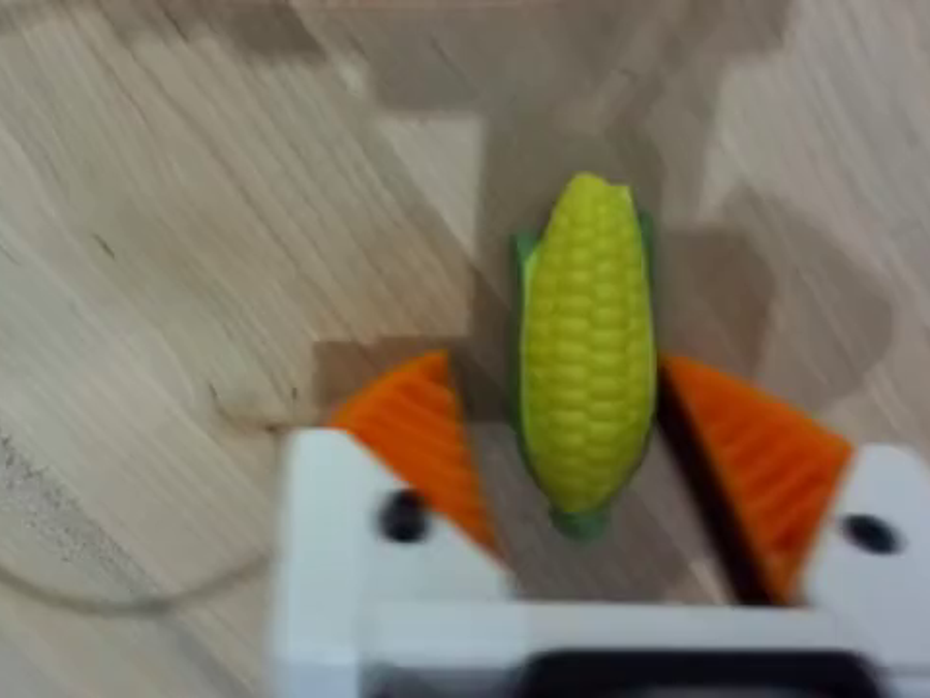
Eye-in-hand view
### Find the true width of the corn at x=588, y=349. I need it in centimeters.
3

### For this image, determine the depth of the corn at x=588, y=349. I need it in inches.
7

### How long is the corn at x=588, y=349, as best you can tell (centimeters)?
10

